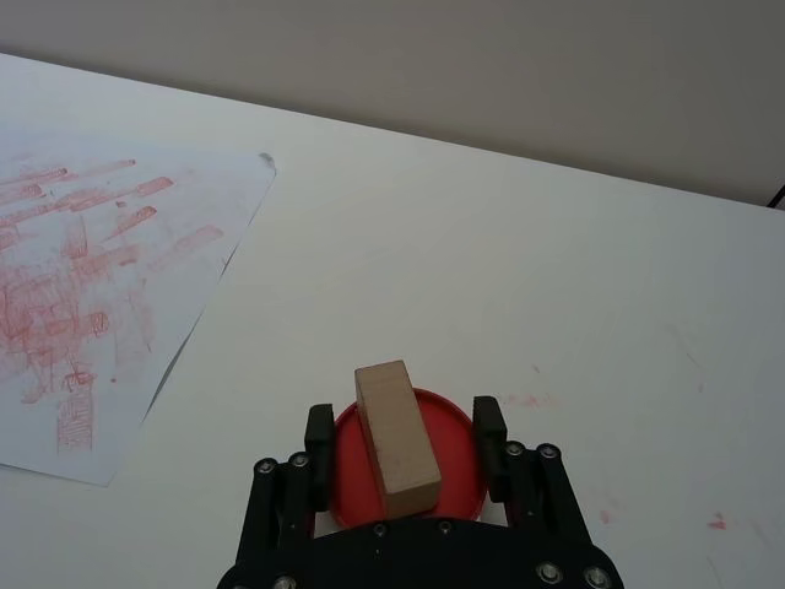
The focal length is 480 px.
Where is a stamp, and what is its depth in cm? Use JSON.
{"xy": [396, 437], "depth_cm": 15.7}
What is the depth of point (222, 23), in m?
0.32
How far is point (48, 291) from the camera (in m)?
0.23
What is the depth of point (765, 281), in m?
0.26
